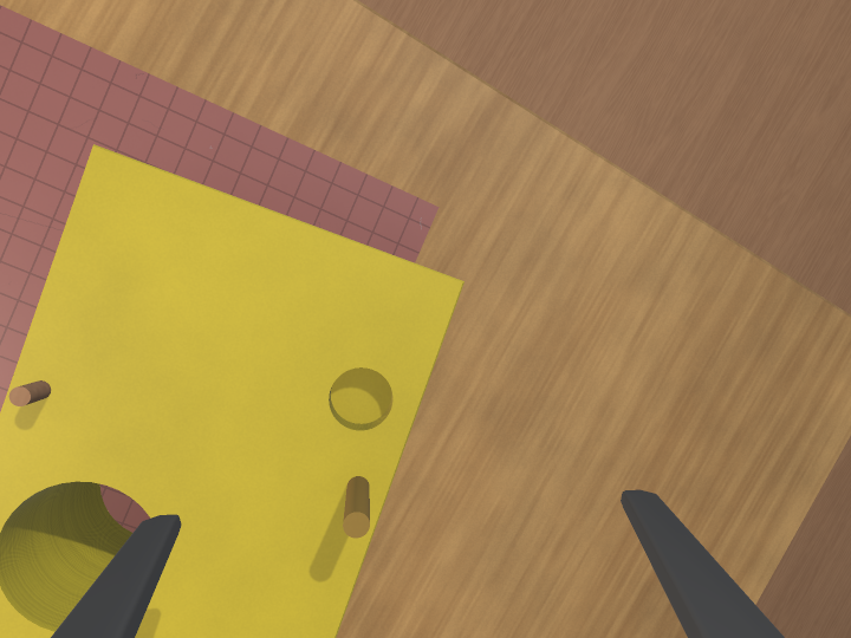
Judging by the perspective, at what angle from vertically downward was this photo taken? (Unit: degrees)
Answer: 7
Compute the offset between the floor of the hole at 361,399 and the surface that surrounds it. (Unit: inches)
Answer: 0.3
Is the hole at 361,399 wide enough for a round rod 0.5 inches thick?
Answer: Yes
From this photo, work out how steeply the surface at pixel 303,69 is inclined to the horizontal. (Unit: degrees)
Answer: 0
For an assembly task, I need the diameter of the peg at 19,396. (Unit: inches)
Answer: 0.2
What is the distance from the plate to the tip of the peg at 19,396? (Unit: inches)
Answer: 0.4
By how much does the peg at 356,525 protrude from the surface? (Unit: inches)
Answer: 1.0
